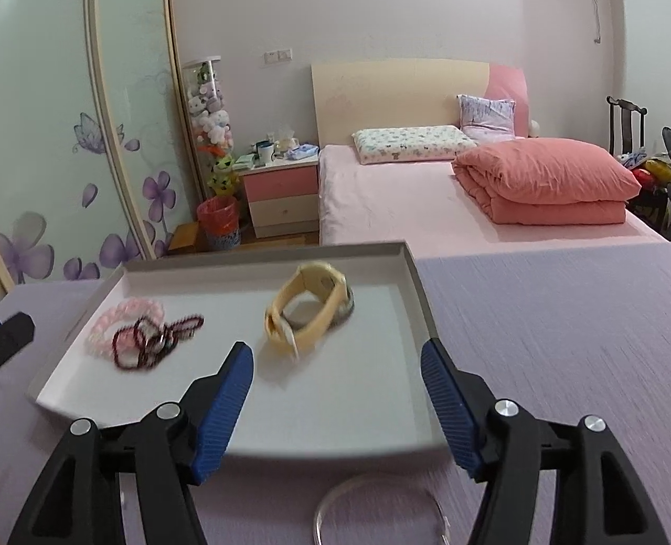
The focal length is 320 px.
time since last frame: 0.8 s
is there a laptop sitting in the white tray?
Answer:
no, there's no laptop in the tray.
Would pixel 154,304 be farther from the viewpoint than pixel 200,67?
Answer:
no
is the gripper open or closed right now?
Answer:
it's open
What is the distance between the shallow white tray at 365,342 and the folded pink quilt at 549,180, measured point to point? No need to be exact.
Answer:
101 centimeters
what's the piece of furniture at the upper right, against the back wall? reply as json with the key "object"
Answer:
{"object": "bed"}
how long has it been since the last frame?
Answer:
it's been 0.8 s since the last frame.
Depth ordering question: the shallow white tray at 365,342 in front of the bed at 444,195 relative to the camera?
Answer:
yes
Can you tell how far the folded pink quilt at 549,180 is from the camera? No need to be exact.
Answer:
89 centimeters
